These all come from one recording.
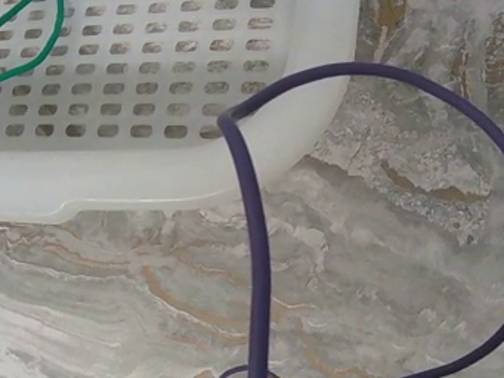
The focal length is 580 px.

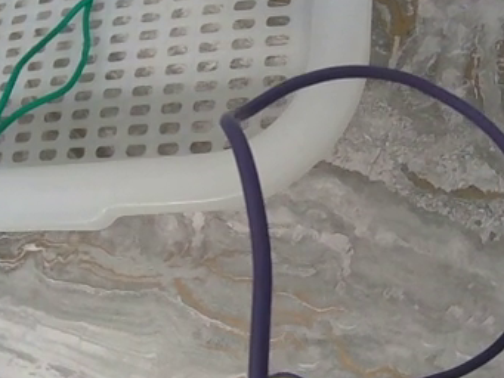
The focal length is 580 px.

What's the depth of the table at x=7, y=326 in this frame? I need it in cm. 26.4
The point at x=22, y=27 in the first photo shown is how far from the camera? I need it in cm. 27.4
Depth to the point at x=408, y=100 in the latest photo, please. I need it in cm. 23.1
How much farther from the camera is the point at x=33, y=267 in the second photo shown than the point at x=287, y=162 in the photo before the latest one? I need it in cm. 14.8
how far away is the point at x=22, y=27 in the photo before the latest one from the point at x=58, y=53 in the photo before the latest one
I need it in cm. 2.4
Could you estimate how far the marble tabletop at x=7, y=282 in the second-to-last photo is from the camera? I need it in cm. 25.1
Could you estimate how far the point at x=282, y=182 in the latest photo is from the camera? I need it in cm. 12.9
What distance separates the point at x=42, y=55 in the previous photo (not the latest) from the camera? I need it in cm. 24.8
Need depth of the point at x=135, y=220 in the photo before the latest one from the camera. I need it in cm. 24.2
